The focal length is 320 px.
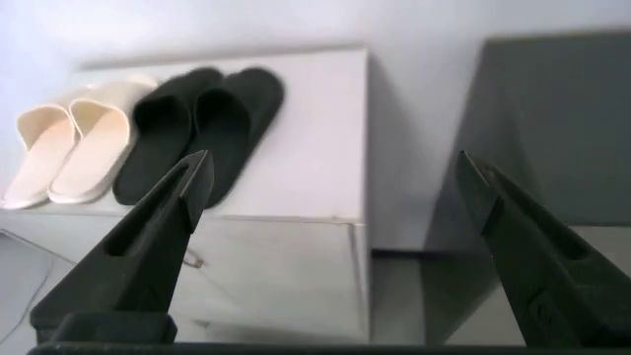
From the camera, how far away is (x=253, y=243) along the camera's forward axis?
40.5cm

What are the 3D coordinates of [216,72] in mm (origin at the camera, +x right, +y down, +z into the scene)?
(-145, -155, 477)

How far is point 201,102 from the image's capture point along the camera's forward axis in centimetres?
42.6

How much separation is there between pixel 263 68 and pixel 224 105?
0.08 m

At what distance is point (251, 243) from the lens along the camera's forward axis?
1.331 ft

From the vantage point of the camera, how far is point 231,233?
1.291ft

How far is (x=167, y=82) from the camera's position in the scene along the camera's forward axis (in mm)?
468

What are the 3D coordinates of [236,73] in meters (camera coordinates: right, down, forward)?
(-0.113, -0.149, 0.463)

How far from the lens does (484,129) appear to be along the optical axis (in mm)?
466

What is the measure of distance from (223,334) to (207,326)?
0.158 ft

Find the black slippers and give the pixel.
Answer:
(192, 128)

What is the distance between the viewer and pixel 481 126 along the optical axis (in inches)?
18.71

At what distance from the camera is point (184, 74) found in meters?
0.48
